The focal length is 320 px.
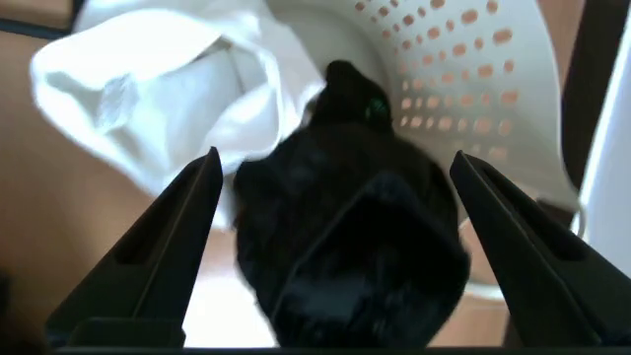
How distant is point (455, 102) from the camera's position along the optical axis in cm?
46.1

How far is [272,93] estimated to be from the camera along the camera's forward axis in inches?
10.43

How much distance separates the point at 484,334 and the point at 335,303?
729 millimetres

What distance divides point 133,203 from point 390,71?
0.513 metres

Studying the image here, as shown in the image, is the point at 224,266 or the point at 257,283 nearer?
the point at 257,283

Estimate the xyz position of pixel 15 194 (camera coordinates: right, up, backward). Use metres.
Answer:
(-0.488, -0.025, -0.519)

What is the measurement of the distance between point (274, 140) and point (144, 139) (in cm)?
9.8

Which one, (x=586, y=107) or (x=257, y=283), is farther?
(x=586, y=107)

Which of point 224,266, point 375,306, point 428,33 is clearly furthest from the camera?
point 224,266

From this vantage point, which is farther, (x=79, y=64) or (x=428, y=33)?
(x=428, y=33)

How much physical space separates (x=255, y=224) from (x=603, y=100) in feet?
2.645

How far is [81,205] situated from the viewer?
0.544m

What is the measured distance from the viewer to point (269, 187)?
0.277 meters

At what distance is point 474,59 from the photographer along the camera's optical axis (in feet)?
1.356

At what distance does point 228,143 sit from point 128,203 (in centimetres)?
40.2

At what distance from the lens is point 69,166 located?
53.1cm

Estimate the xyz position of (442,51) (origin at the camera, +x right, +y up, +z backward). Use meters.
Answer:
(0.184, 0.182, -0.455)

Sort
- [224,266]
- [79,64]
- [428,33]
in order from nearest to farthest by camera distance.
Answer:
[79,64] → [428,33] → [224,266]

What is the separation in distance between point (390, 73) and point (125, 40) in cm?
45.9

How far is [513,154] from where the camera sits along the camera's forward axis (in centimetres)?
37.0

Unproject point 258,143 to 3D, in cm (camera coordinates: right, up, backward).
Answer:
(-4.5, 2.9, -26.6)

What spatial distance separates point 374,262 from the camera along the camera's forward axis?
28.9 cm

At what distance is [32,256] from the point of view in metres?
0.537
